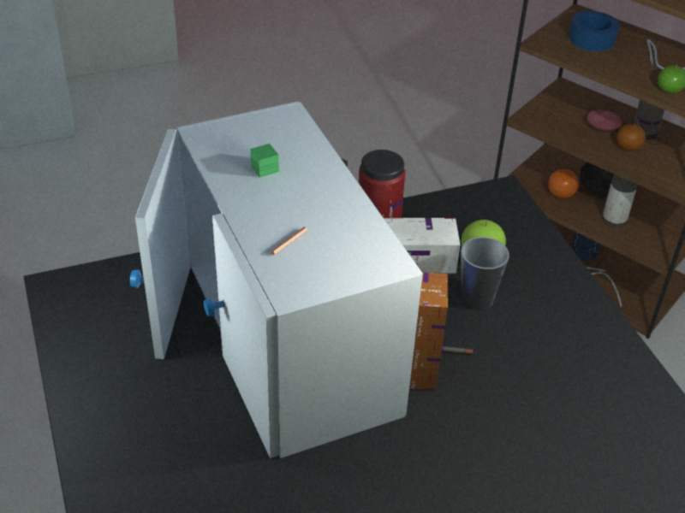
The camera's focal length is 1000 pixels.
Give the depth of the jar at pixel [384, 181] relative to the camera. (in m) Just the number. 1.76
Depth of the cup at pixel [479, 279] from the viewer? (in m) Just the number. 1.64
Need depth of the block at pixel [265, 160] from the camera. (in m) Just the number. 1.46
